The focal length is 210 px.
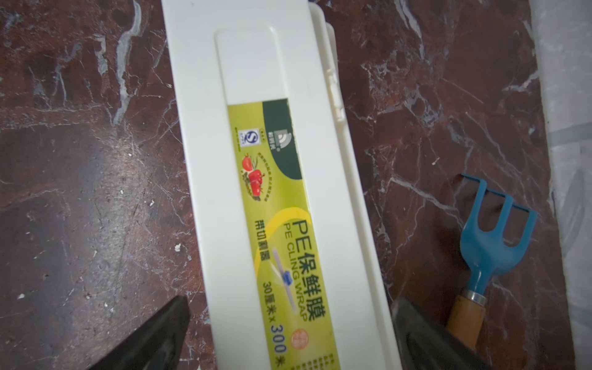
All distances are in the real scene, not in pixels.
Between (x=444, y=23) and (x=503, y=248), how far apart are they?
0.807 feet

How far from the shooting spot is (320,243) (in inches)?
4.02

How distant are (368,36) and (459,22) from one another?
12.7 cm

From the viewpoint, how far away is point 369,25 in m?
0.234

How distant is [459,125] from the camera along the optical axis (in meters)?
0.237

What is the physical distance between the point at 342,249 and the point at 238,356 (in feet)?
0.213

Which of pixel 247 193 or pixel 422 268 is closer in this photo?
pixel 247 193

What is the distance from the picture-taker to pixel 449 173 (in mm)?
228

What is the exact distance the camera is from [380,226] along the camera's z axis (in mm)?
209

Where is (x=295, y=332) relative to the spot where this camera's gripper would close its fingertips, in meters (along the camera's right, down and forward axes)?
(0.002, 0.013, 0.001)

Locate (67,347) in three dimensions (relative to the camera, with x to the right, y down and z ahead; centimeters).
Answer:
(-17.0, 11.5, 15.9)

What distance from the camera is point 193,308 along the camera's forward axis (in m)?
0.175

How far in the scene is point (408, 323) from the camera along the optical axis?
0.084 meters

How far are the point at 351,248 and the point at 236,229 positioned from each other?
58 millimetres

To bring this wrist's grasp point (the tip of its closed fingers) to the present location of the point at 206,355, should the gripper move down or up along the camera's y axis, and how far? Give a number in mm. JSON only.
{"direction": "down", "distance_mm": 80}

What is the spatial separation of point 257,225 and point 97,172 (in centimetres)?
16.8

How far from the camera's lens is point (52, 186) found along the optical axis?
0.555ft

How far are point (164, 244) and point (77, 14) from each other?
21.0cm

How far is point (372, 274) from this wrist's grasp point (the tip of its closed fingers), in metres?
0.044

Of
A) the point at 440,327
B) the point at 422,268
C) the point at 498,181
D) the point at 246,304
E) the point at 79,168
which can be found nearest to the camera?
the point at 440,327

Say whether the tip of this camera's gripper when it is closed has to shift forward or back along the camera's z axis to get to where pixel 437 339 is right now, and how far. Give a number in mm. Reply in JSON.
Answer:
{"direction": "back", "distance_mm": 27}

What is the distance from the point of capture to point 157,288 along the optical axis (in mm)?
172

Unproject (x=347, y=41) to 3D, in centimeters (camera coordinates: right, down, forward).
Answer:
(6.3, -14.8, 22.7)

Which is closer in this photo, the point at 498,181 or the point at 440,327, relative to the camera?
the point at 440,327

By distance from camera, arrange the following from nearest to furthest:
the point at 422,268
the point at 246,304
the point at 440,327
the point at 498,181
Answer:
the point at 440,327, the point at 246,304, the point at 422,268, the point at 498,181

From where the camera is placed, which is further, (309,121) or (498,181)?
(498,181)

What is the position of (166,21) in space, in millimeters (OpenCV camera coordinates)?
(-60, -75, 101)
